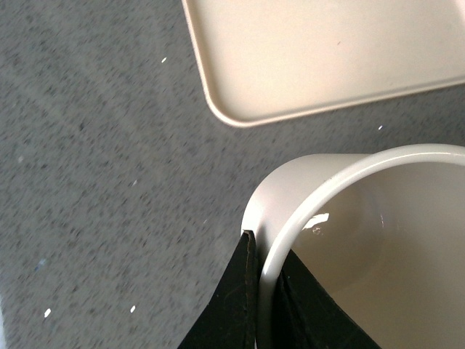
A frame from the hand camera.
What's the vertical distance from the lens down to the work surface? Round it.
25cm
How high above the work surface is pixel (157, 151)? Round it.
0cm
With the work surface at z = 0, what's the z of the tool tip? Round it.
14cm
